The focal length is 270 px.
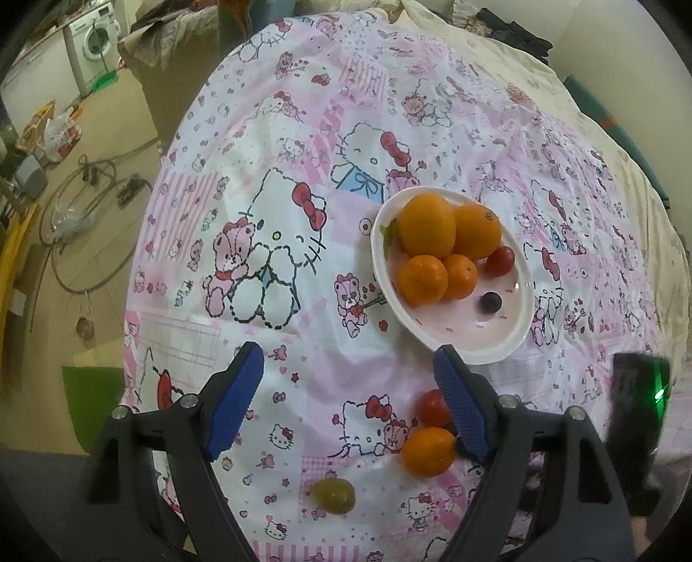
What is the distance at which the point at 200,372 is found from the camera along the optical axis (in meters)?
0.16

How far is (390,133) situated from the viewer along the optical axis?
0.32 m

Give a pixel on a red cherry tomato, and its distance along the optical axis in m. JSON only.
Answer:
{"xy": [500, 260], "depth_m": 0.259}

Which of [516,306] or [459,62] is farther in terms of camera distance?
[459,62]

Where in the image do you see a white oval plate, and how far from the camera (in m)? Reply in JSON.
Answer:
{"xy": [517, 333], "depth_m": 0.226}

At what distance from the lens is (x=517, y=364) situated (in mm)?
229

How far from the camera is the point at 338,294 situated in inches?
8.49

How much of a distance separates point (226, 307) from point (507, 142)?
0.50 meters

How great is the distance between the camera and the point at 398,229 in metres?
0.24

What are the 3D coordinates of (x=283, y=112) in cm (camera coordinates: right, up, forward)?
(-7.4, 19.1, 26.0)

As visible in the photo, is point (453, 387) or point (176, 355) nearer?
point (453, 387)

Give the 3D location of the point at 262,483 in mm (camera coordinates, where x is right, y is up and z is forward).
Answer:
(-60, -145, 139)

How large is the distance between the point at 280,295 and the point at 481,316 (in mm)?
200

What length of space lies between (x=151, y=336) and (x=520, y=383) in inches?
14.22

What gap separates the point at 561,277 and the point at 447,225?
22.9cm

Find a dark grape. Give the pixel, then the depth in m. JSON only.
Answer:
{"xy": [489, 302], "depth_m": 0.247}

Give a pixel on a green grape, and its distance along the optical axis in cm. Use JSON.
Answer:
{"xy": [334, 495], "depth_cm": 13.4}

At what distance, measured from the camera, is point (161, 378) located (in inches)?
6.53

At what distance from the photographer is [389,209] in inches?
9.89

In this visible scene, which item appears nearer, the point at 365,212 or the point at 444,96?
the point at 365,212

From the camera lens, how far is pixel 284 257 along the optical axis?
19.7 centimetres
